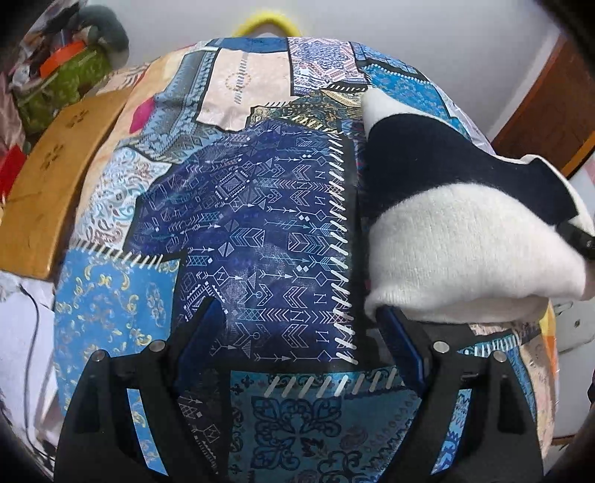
bedspread (x, y) = (241,208)
camera depth of point (226,154) = 216 mm
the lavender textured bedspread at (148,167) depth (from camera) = can't see any lavender textured bedspread
depth reading for point (482,327) = 126 mm
